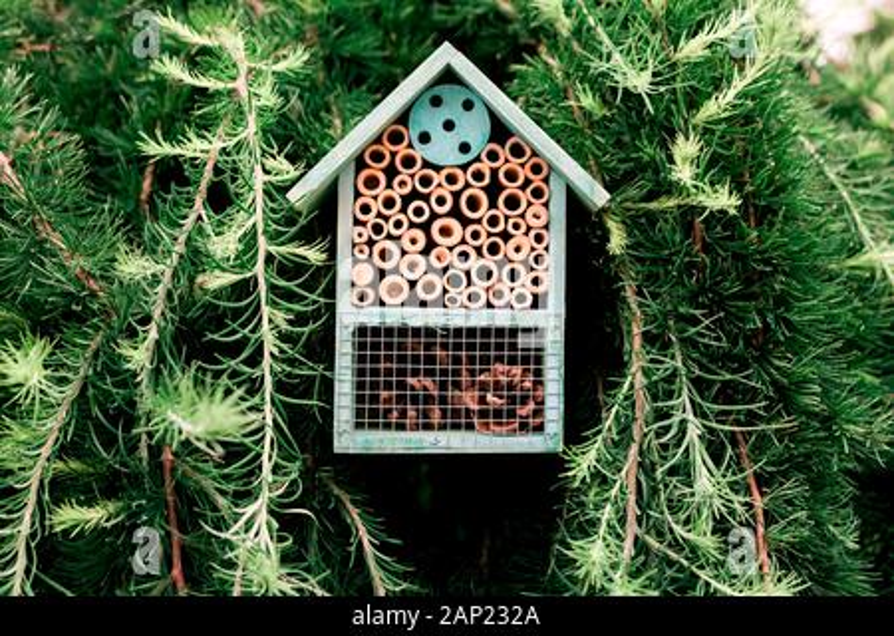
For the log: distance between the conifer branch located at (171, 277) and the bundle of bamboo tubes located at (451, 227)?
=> about 7.1 inches
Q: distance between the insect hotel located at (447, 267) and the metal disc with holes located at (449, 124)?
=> about 3.6 inches
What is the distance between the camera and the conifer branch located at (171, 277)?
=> about 35.5 inches
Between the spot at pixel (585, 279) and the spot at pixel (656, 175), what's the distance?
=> about 4.1 inches
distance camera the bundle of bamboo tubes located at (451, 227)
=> about 37.7 inches
